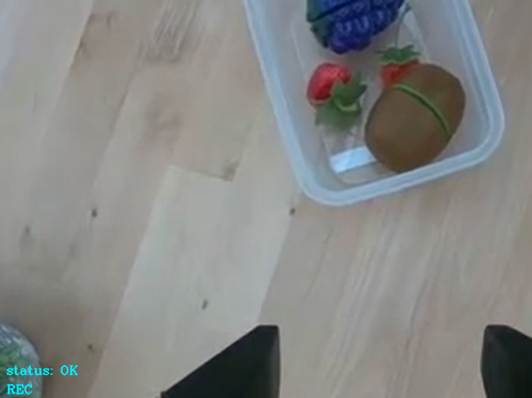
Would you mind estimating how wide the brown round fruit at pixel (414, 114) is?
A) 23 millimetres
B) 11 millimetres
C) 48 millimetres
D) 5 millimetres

C

